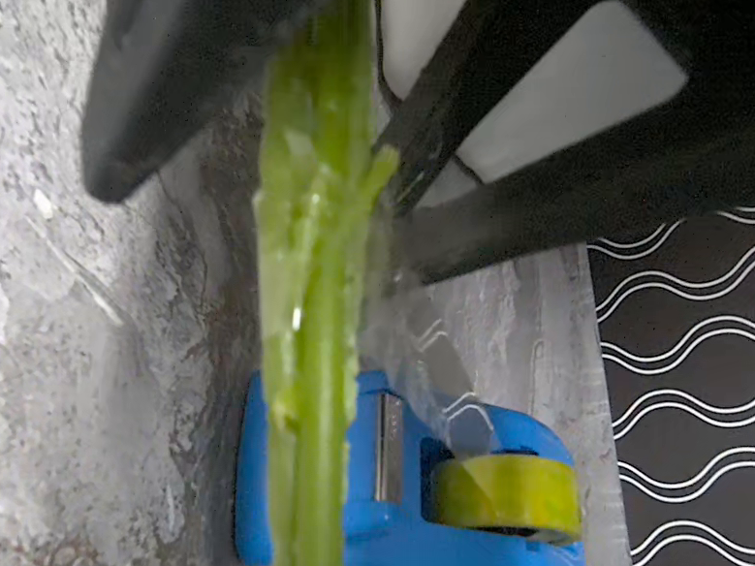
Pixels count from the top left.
<question>What is the true length of the yellowish roll, not its size in pixels, in cm? A rough figure will do. Answer in JSON.</question>
<answer>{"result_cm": 4}</answer>
<question>At what distance from the camera does the yellowish roll appear, in cm? A rough figure will do. Answer in JSON.</question>
<answer>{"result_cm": 18}</answer>
